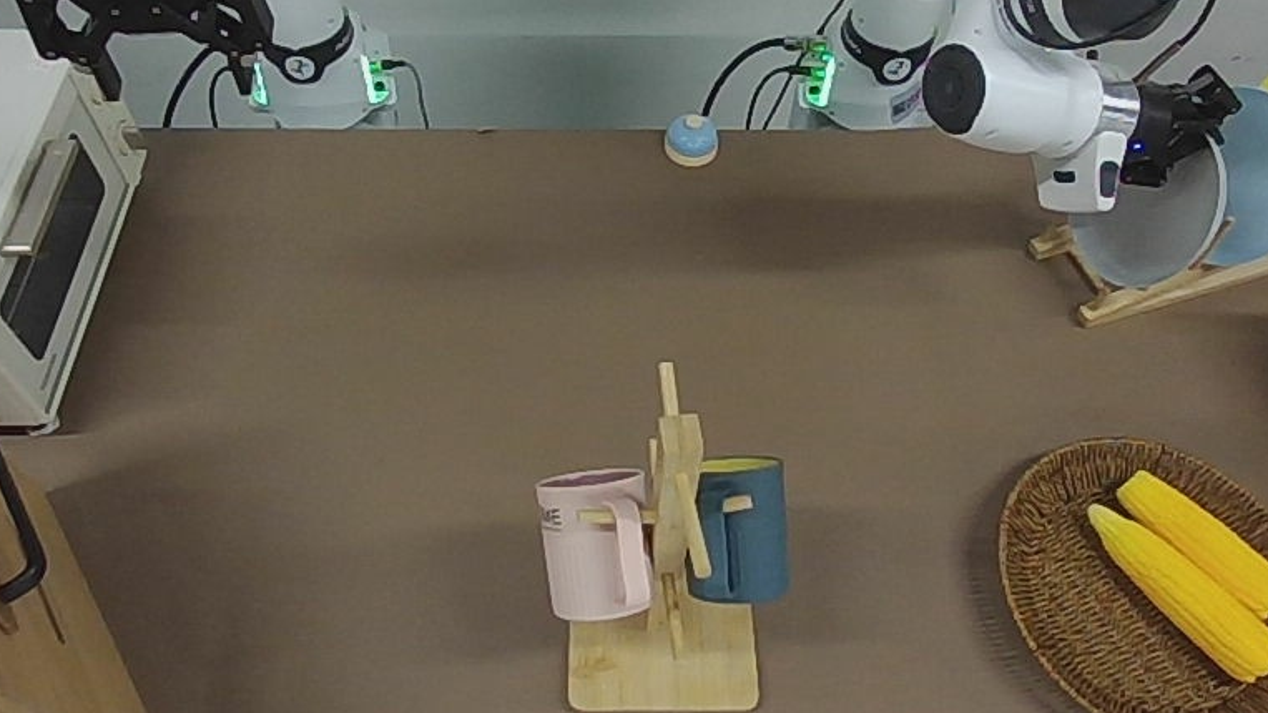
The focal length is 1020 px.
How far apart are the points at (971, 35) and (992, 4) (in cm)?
3.3
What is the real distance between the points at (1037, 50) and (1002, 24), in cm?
4.0
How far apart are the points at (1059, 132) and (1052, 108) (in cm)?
2.8
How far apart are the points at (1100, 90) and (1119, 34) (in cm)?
8.8
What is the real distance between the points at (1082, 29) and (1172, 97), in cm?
18.4
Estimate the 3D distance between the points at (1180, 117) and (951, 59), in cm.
26.5
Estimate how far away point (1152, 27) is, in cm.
77.0
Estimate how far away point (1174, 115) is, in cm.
89.9
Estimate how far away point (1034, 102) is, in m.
0.816
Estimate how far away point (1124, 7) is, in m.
0.750
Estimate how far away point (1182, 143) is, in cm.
95.4
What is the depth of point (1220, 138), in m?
0.976
